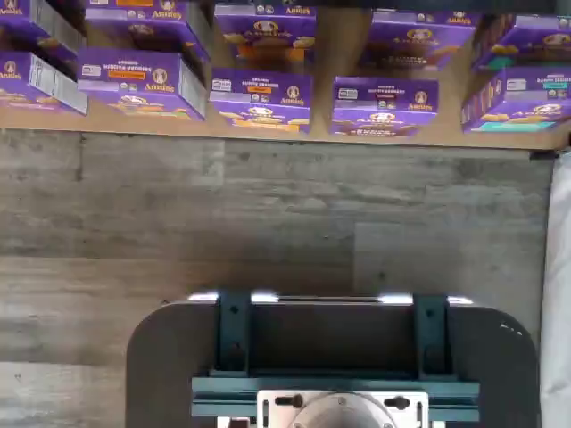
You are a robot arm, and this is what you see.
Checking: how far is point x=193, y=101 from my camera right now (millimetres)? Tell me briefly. The depth of point x=193, y=101 is 819 millimetres.
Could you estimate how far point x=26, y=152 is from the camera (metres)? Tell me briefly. In camera coordinates, point x=26, y=152 has a depth of 1.018 metres.
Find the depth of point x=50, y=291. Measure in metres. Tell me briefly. The z-distance from the camera to point x=50, y=291 is 1.018 metres.
